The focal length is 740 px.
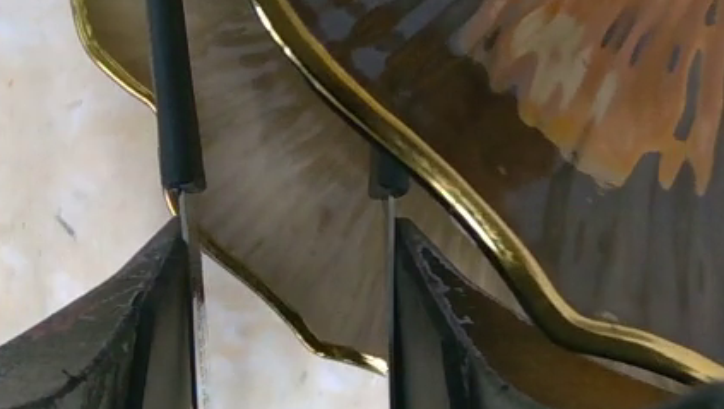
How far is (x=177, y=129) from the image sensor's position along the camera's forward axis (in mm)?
131

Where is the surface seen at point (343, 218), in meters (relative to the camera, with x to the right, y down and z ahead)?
(-0.004, 0.003, 0.166)

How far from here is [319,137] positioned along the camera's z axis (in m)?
0.164

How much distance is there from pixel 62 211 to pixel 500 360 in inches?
5.94

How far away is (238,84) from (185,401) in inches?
2.82

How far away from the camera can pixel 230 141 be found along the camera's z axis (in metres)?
0.159

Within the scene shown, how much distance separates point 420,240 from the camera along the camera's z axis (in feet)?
0.425

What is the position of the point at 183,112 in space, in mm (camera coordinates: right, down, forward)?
(-32, -17, 132)

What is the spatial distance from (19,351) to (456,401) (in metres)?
0.048

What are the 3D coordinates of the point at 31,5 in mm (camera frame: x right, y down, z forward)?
(-91, -54, 194)

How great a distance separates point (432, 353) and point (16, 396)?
49 millimetres

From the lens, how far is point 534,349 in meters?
0.088

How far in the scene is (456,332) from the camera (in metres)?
0.092

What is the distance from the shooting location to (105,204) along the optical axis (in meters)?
0.200

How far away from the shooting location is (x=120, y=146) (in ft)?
0.654

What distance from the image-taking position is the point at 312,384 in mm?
210
